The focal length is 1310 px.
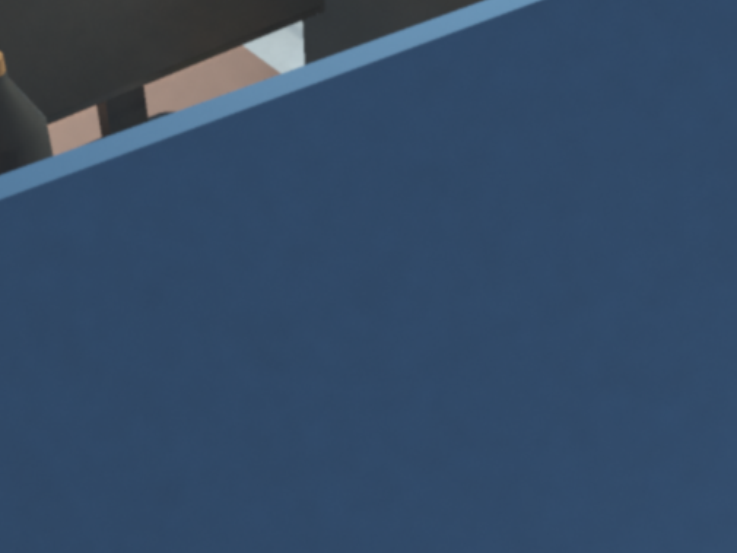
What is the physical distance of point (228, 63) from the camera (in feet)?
6.028

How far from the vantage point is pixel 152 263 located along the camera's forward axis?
27.64 inches

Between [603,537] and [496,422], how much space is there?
261 mm

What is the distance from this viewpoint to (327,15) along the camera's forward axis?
2016 millimetres

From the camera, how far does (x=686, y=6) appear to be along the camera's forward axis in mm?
864

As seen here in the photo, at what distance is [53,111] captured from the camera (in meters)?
1.490

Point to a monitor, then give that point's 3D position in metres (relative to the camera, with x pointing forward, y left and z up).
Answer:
[53, 2], at (1.422, 0.347, 0.302)

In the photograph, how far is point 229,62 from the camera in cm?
184.1

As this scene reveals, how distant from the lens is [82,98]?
59.42 inches

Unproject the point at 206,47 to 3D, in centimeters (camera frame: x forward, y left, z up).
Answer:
(159.9, 19.9, 28.2)

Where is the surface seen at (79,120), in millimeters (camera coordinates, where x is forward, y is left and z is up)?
(1723, 385, 208)

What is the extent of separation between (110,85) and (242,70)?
1.069 feet

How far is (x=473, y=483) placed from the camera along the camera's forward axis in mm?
1008
